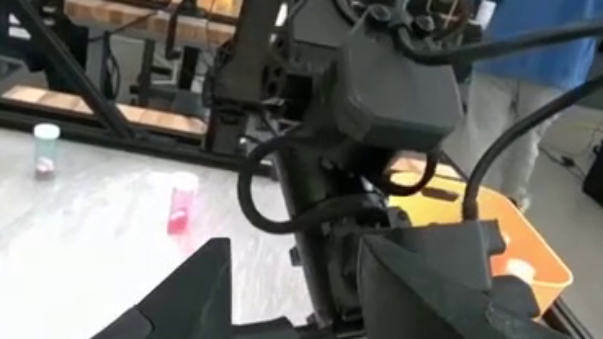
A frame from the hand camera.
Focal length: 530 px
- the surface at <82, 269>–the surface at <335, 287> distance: 11.7 inches.
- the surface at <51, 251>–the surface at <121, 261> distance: 2.6 inches.
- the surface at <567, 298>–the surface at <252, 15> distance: 84.4 inches.
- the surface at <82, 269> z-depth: 18.5 inches.
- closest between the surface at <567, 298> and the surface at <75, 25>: The surface at <75, 25>.
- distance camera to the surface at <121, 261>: 19.5 inches.
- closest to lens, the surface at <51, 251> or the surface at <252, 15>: The surface at <51, 251>.
